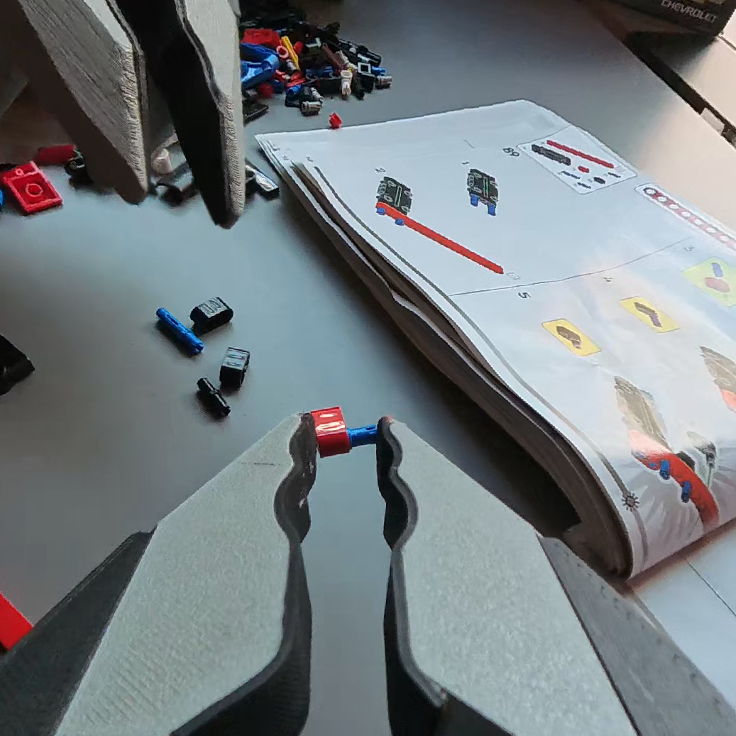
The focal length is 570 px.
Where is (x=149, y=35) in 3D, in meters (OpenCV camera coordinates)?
(-0.053, -0.076, 0.155)

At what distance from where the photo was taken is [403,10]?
47.7 centimetres

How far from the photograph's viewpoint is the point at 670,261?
29.7 cm

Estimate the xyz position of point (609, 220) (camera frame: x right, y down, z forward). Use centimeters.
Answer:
(12.3, -6.9, 31.9)

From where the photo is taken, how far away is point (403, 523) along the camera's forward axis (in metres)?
0.104

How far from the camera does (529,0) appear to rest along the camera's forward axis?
0.537 metres

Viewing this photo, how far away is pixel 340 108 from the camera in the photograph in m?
0.369

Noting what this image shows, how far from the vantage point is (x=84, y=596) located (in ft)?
0.249

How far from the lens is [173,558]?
3.32 inches

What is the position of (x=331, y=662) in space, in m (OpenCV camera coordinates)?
(-0.011, 0.088, 0.153)

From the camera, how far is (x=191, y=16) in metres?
0.151

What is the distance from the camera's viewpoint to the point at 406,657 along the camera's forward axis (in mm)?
68
